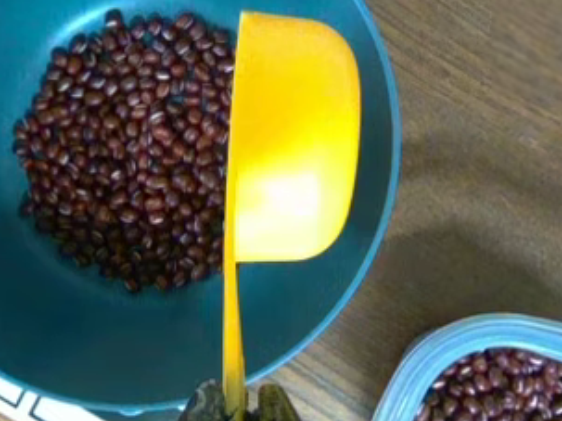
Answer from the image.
What's the depth to the surface at 145,238? Use millimeters. Tell me briefly.

Around 239 millimeters.

Estimate, in the real 3D scene, the distance from the yellow scoop at 297,138 to the surface at 279,306. Use millimeters. Tell me briefly.

Straight line: 102 millimeters.

Guess how far the surface at 279,306 is from the lens. Use millimeters. Tell me briefly.

The camera is 212 millimeters from the surface at 279,306.

From the camera's point of view, which is nearer: the surface at 425,247 or the surface at 332,160? Tell me briefly.

The surface at 332,160 is closer.

The surface at 425,247 is how far from the surface at 332,160? Use millimeters. Tell me briefly.

Estimated: 178 millimeters.

Would the yellow scoop at 297,138 be more than 200 millimeters from the camera in this shot? (Y/N)

N

What distance separates the surface at 544,153 from the camera? Use millimeters. Tell me briefly.

About 291 millimeters from the camera.

What is the distance between the camera and the surface at 459,284? Use millimeters. Tell me briefly.

About 293 millimeters from the camera.

